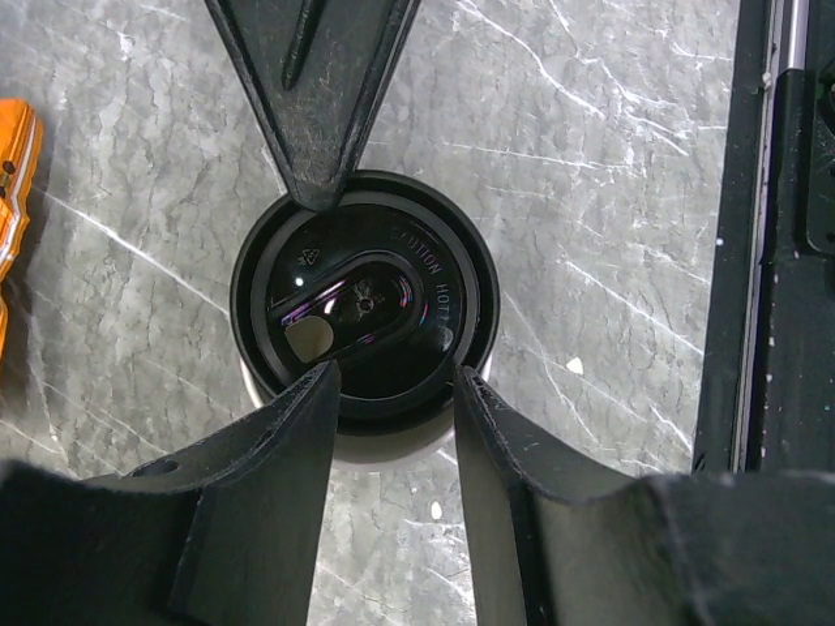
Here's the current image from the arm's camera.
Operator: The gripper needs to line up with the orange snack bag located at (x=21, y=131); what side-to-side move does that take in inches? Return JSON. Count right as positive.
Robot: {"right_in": -7.2}
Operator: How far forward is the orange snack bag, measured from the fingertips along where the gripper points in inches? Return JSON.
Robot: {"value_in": 5.4}
